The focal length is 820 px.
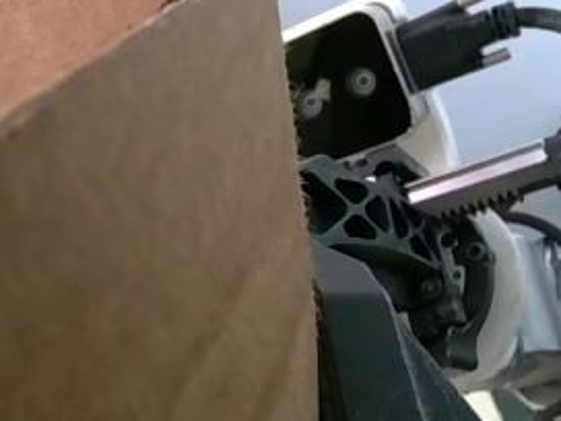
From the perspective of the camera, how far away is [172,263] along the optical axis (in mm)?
59

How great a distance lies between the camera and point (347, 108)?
239 mm

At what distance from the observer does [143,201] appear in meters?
0.057

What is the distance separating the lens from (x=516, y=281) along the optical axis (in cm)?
23.4

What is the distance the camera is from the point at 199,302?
0.061 metres

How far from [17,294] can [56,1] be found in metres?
0.025

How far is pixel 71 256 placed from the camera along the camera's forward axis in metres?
0.052

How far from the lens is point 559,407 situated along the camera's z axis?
336 millimetres

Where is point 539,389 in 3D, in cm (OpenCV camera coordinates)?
(10.1, 7.0, 33.3)

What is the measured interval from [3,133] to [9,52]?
1.4 centimetres

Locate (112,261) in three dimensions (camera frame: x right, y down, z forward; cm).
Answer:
(-1.1, 0.3, 5.5)

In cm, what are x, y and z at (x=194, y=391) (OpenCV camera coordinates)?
(-0.6, 1.3, 6.0)

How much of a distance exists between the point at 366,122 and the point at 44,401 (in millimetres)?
195

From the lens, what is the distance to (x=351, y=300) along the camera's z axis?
77 mm

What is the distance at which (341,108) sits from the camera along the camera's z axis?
240 millimetres
